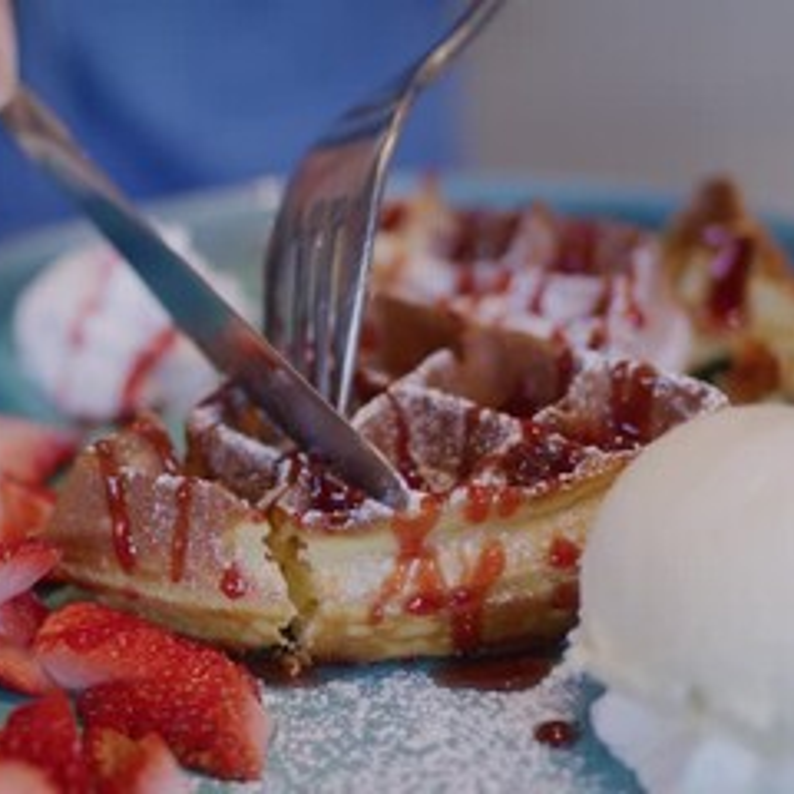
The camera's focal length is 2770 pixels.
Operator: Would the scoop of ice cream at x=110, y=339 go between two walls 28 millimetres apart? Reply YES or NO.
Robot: NO
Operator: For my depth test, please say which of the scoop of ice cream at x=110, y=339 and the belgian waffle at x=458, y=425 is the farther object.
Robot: The scoop of ice cream lies farther out.
